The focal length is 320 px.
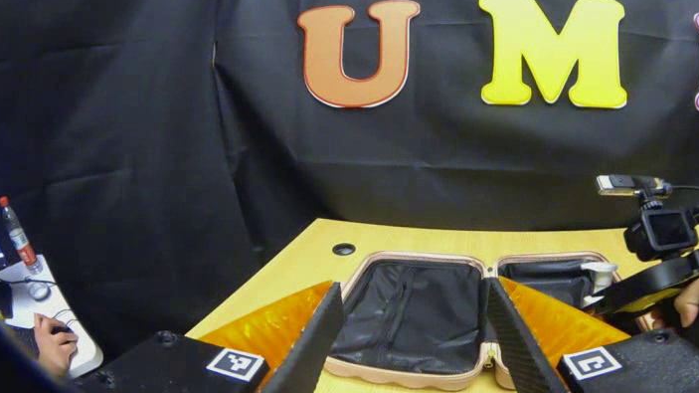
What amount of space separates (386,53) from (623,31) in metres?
0.548

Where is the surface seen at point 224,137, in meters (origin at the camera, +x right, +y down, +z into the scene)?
(-0.332, -0.156, 0.765)

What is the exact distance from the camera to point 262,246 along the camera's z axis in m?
0.908

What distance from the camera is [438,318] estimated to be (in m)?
0.411

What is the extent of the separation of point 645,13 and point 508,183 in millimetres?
579

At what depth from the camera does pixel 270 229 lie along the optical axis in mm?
893

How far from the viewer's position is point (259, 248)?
900 millimetres

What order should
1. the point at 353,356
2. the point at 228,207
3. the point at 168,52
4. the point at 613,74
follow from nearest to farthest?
the point at 353,356 → the point at 613,74 → the point at 168,52 → the point at 228,207

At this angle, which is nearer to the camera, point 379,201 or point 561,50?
point 561,50

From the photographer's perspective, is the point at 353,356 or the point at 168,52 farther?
the point at 168,52

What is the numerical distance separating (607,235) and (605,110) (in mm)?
344

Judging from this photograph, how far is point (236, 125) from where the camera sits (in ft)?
2.514

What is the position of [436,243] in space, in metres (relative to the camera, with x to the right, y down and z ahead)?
(0.190, 0.122, 0.679)

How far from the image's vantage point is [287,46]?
0.683m

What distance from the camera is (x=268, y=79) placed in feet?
2.310

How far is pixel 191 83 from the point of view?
66.1 centimetres

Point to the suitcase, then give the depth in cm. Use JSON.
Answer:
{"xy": [426, 380], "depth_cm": 31.5}

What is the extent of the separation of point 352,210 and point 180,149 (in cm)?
46.4
